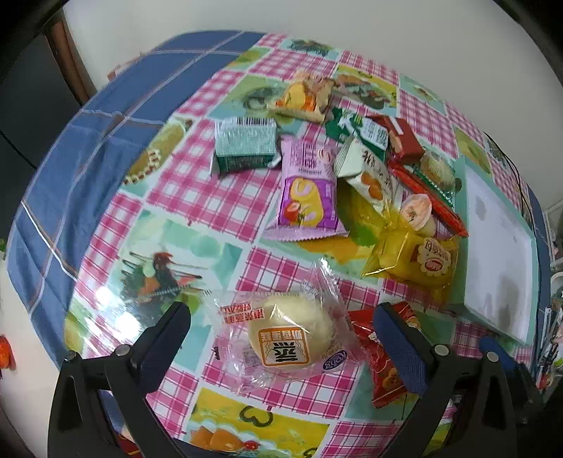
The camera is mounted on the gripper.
How far from the camera would you say point 307,221 is?
A: 9.3 inches
B: 4.6 inches
C: 6.5 inches
C
Depth of point 325,322 from the viewer?
A: 5.1 inches
B: 8.9 inches
A
What's the z-distance of point 157,206 from the camera?
A: 13.2 inches
B: 4.2 inches
C: 7.4 inches
D: 23.4 inches
C
Can you tell if point 362,327 is more than 12 inches away from the camera?
A: No
B: Yes
A
Estimate the camera's range to point 378,210.
A: 2.1 inches
B: 7.7 inches
C: 1.1 inches
D: 4.0 inches
B
Please report the distance between the lens and point 423,101.
A: 7.3 inches
B: 11.2 inches
B
Give me the depth of point 440,309.
A: 3.7 inches
B: 7.1 inches
B
